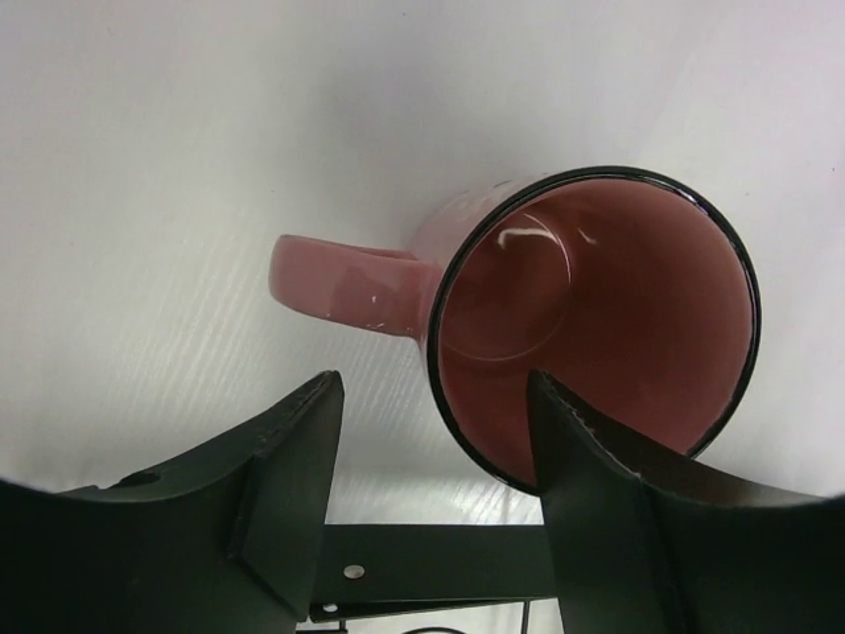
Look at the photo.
> Sanity check: how long is the handle really?
A. 0.182 metres
B. 0.084 metres
C. 0.039 metres
C
> Hey, how wide's the handle? (in m)
0.019 metres
> How far do you reckon the pink ghost-print handled mug at (602, 278) is from the handle at (371, 289)?
A. 0.074 metres
B. 0.118 metres
B
